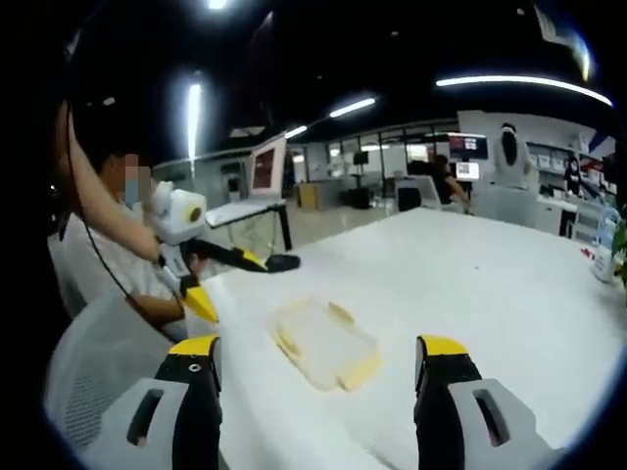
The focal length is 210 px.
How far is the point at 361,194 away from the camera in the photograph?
478.2cm

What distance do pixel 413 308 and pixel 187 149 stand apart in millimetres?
5635

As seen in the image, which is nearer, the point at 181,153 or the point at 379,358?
the point at 379,358

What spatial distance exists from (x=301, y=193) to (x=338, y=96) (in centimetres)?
249.0

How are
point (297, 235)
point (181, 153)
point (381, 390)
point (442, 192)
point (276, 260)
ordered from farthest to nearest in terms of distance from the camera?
1. point (181, 153)
2. point (297, 235)
3. point (442, 192)
4. point (276, 260)
5. point (381, 390)

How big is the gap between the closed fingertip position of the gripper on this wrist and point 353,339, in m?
0.177

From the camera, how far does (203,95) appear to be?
240.7cm

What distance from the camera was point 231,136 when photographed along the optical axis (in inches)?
167.86

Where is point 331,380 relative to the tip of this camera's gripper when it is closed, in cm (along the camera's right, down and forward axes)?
(0.7, 11.5, 8.2)

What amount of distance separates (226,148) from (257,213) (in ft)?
15.513

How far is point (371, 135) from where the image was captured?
457.3 centimetres

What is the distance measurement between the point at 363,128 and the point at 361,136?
8.71 inches

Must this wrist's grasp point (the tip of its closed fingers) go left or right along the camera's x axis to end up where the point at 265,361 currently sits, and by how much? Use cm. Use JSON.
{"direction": "left", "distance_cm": 8.1}

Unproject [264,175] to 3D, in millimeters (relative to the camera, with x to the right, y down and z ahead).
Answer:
(-206, -255, 769)

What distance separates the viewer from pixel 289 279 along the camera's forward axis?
18.89 inches

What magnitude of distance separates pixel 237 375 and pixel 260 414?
71mm

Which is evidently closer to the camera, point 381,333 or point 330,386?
point 330,386

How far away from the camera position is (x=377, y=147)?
4.630 m

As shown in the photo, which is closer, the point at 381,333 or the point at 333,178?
the point at 381,333

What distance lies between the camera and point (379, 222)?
2.865 ft

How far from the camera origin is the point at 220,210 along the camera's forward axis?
739mm

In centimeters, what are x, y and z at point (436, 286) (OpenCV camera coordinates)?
(24.3, 9.3, 36.4)

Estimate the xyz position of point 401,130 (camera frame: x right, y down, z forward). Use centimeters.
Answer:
(209.4, -272.5, 431.0)

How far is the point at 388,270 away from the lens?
46.2 cm

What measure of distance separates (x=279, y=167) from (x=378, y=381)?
0.657 meters

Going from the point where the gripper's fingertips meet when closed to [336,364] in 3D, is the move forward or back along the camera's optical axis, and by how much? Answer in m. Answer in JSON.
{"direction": "forward", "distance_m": 0.106}

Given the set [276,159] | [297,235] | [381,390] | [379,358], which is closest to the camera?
[381,390]
